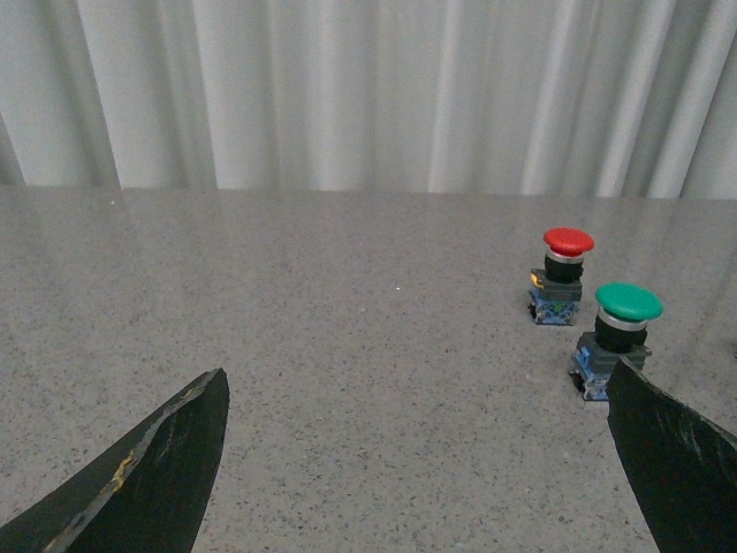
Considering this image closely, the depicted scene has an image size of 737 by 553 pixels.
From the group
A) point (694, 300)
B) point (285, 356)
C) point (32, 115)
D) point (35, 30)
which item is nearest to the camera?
point (285, 356)

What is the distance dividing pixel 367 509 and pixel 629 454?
0.175m

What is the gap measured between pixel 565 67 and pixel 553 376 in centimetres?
46.7

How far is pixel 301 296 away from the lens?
426 mm

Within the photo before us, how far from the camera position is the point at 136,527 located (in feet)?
0.218

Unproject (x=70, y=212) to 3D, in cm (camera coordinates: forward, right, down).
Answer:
(61.8, -40.3, -9.6)

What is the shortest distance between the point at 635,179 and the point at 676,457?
741mm

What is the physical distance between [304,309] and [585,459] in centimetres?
24.5

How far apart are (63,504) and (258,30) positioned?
67.0 centimetres

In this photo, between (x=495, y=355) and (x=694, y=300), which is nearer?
(x=495, y=355)

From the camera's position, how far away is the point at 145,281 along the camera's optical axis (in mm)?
451

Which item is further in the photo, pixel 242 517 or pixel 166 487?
pixel 242 517

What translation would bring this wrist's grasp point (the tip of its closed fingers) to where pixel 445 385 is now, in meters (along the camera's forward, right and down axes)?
(0.220, 0.045, 0.050)

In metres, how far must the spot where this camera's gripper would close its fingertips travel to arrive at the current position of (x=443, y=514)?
0.168

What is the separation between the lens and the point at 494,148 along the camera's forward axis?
0.678 metres

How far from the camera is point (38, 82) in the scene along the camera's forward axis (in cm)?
63.3

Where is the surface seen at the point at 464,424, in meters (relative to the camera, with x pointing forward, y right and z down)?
(0.289, 0.061, 0.089)

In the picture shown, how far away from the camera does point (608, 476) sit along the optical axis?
0.840 feet

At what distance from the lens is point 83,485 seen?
6.5 centimetres

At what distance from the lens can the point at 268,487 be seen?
0.811 ft

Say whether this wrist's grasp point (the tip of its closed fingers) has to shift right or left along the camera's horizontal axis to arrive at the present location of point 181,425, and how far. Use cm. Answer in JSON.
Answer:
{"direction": "left", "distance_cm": 4.1}

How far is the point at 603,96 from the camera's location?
645mm

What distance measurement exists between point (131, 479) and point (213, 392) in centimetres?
2.5

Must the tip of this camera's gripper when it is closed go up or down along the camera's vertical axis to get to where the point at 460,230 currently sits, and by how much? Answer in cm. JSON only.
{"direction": "up", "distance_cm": 8.6}

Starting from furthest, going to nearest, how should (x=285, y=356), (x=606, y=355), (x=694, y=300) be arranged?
(x=694, y=300)
(x=285, y=356)
(x=606, y=355)

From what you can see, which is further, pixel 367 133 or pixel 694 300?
pixel 367 133

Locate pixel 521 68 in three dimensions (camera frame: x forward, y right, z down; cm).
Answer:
(62.7, 21.0, -29.5)
